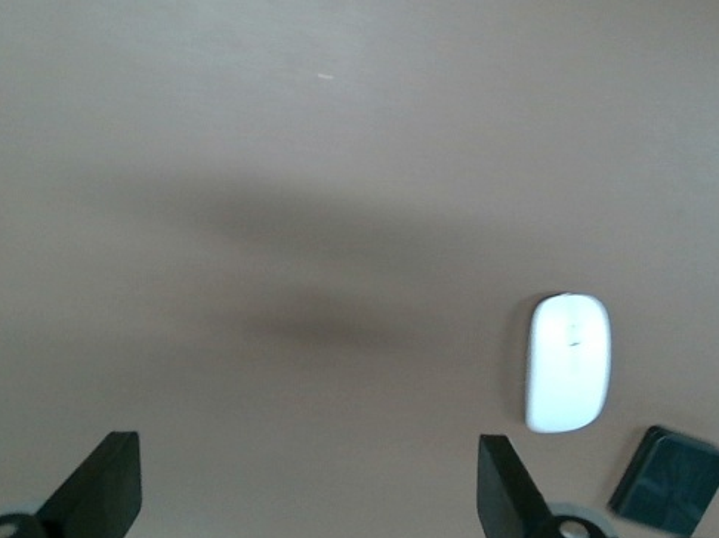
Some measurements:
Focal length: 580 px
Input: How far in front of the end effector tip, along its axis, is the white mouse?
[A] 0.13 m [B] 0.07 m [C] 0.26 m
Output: C
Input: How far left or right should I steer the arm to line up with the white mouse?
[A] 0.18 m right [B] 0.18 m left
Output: A
